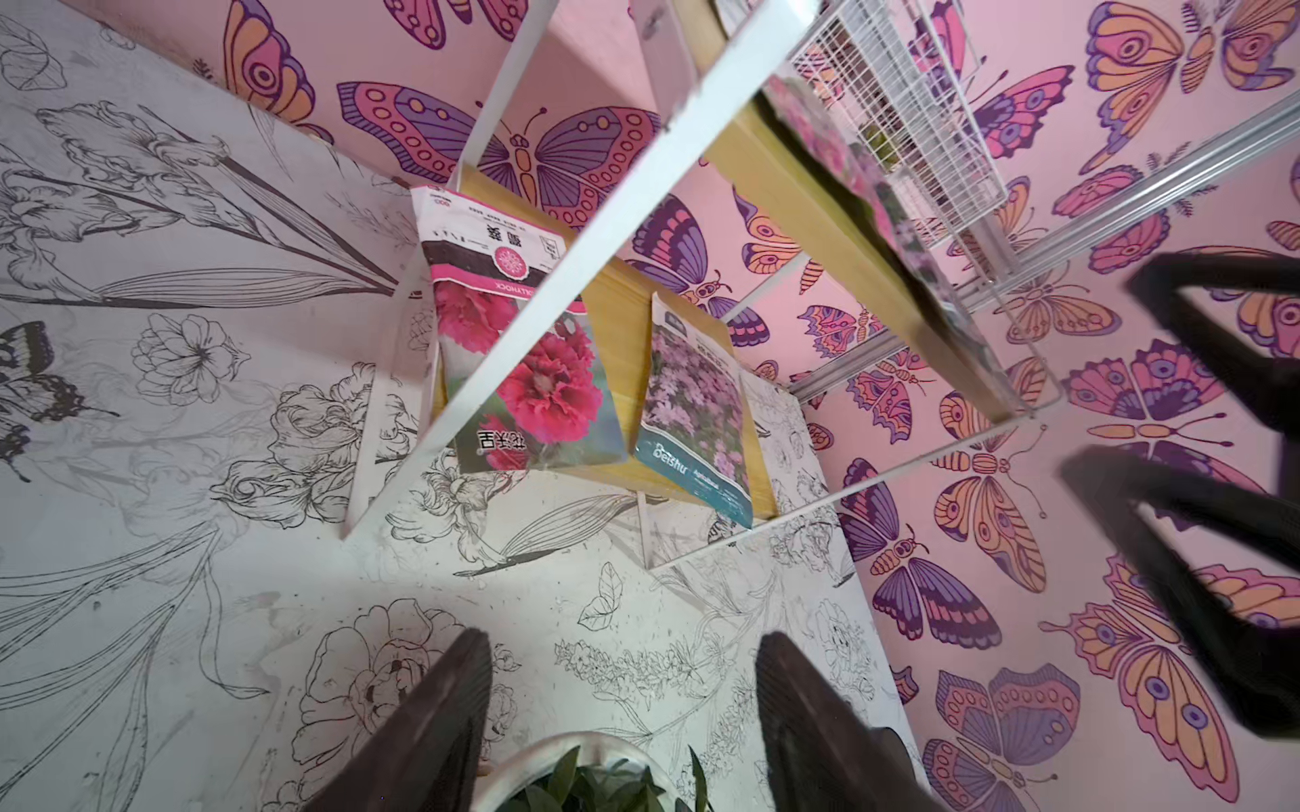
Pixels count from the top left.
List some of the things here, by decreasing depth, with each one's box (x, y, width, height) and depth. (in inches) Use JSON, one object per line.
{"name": "pink flower seed packet", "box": [635, 294, 118, 233], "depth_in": 12.6}
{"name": "pink flower seed packet", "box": [412, 187, 215, 285], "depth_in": 10.1}
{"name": "white plant pot", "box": [471, 731, 207, 81], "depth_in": 7.6}
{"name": "white metal rack", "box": [347, 0, 715, 558], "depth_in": 3.5}

